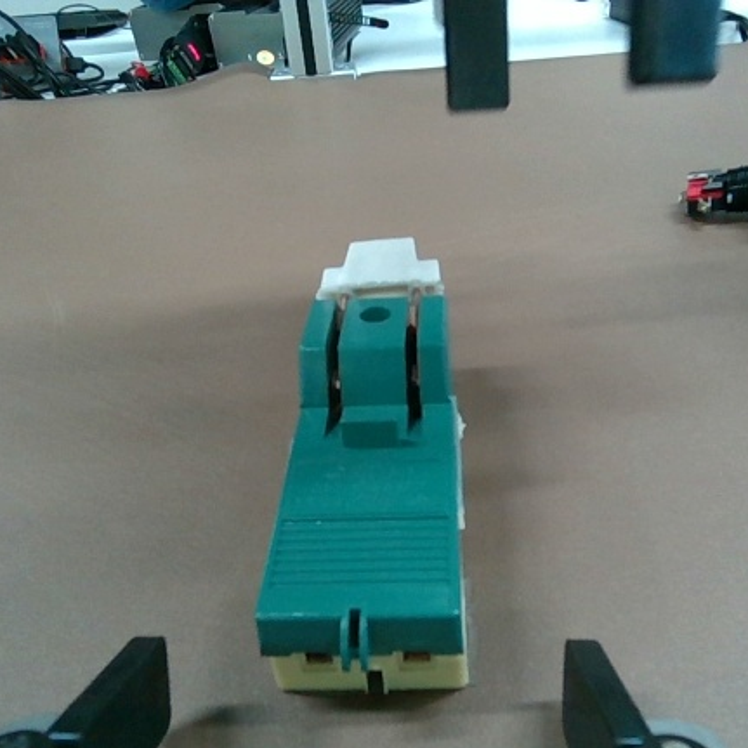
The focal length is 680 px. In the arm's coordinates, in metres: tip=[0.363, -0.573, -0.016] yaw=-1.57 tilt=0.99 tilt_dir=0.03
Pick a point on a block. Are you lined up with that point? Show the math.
Block: at (368, 521)
Going straight down, the gripper lands at: (365, 678)
Gap right in the picture: about 0.004 m
Gap up in the picture: about 0.017 m
Picture right, in the arm's axes = (cos(yaw), sin(yaw)) = (cos(-1.57), sin(-1.57)) = (0.001, -1.000)
Picture up, in the arm's axes = (-sin(yaw), cos(yaw)) = (1.000, 0.001)
Move = gap right * picture right + gap up * picture up = 0.004 * (0.001, -1.000) + 0.017 * (1.000, 0.001) = (0.017, -0.004) m
New position = tip + move = (0.363, -0.573) + (0.017, -0.004) = (0.380, -0.577) m
Distance to move = sqrt(0.017^2 + (-0.004)^2) = 0.017 m
Lined up (within 0.02 m)? 0.017 < 0.02, so yes
